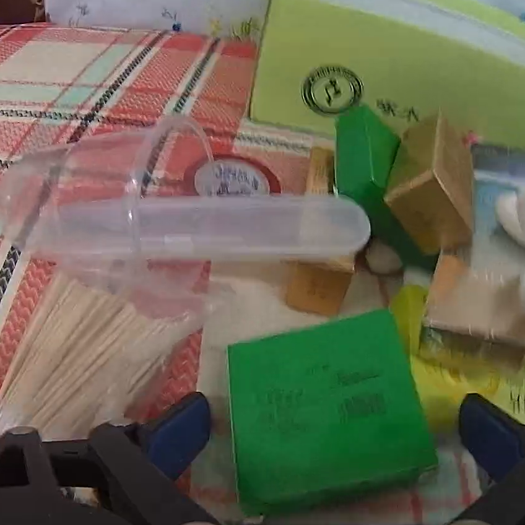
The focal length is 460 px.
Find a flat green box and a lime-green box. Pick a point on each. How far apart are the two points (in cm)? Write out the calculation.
Flat green box: at (327, 395), depth ~ 14.1 cm
Lime-green box: at (433, 80), depth ~ 24.7 cm
Offset across the image ~ 16.7 cm
Depth offset = 24.7 - 14.1 = 10.6 cm
Distance = sqrt(offset across the image**2 + depth offset**2) = sqrt(16.7**2 + 10.6**2) = 19.8 cm
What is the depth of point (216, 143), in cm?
24.8
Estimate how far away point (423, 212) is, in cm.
17.3
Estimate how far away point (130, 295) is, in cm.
17.5
